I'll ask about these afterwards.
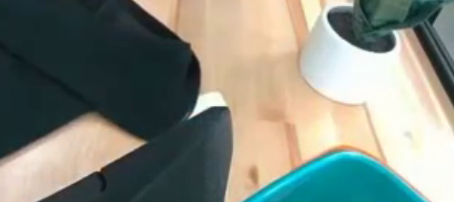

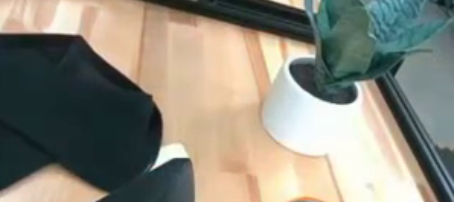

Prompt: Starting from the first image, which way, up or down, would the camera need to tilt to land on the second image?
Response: up

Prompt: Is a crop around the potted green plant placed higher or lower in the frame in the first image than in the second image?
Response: higher

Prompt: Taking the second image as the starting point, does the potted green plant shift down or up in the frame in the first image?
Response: up

